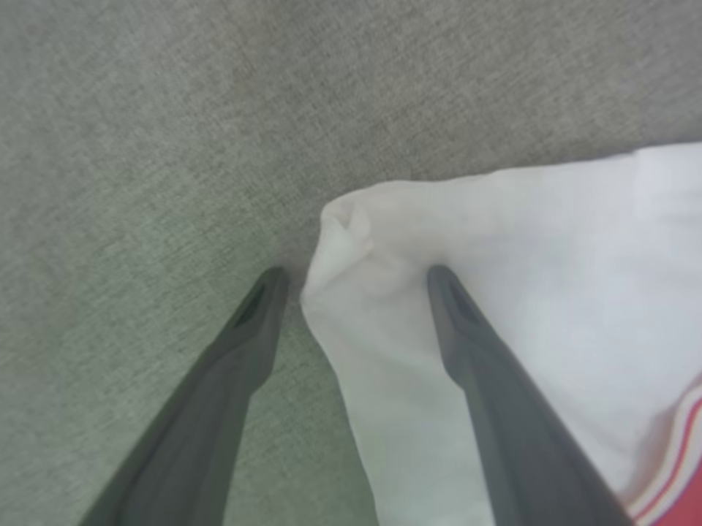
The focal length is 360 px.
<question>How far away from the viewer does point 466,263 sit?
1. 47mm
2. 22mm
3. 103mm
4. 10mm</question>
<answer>3. 103mm</answer>
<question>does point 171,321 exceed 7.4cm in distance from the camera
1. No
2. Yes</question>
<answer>2. Yes</answer>
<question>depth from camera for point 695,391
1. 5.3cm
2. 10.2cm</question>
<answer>2. 10.2cm</answer>
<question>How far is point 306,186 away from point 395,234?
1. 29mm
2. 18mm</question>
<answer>1. 29mm</answer>
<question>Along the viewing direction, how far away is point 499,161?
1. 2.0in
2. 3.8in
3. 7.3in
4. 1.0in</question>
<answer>2. 3.8in</answer>
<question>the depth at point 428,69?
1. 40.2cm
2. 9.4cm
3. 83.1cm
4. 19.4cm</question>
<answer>2. 9.4cm</answer>
